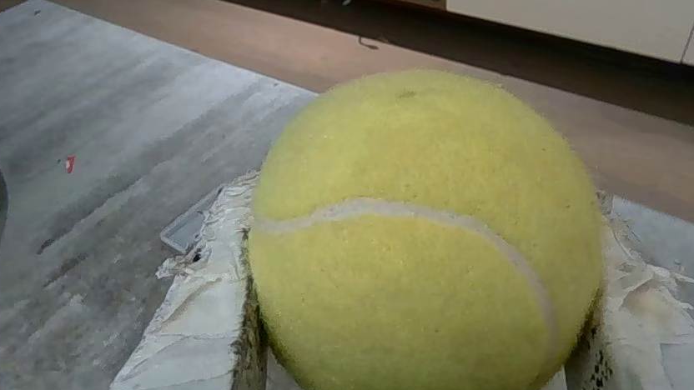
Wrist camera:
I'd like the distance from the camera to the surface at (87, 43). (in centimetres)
176.9 cm
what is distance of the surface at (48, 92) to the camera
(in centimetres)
155.1 cm
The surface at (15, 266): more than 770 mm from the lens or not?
Yes
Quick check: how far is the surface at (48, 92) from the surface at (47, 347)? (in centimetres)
90.7 cm
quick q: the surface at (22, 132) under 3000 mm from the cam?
Yes
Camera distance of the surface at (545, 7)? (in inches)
50.3 in
